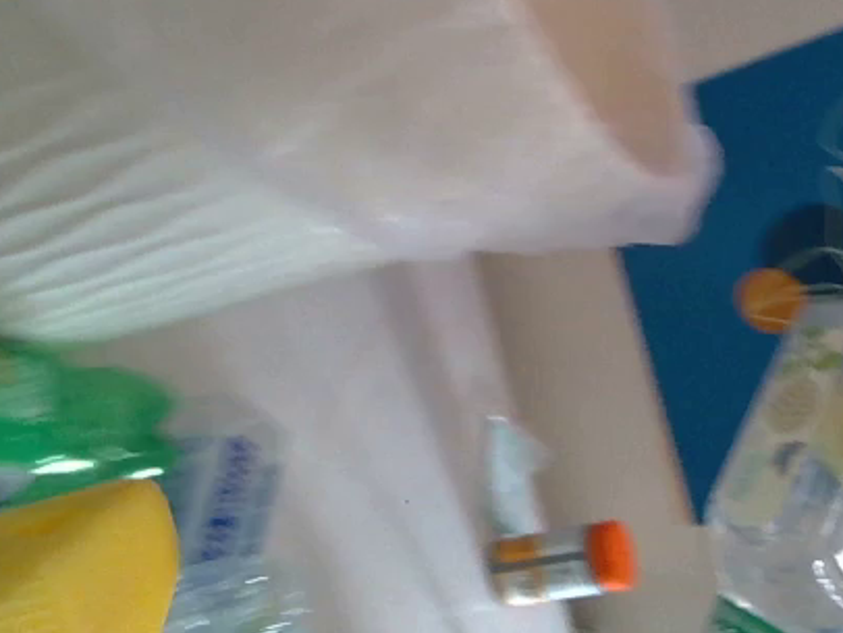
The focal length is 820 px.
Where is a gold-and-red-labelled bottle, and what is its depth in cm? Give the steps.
Position in the image: (580, 561)
Edges: (492, 576), (634, 552)
Apparent span = √((634 - 492)² + (576 - 552)²) = 144 px
Real span ≈ 11.6 cm
Depth = focal length · real span / apparent span = 820 · 11.6 / 144 = 66.1 cm
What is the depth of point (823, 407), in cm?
28.7
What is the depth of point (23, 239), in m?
0.258
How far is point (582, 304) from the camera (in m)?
0.837
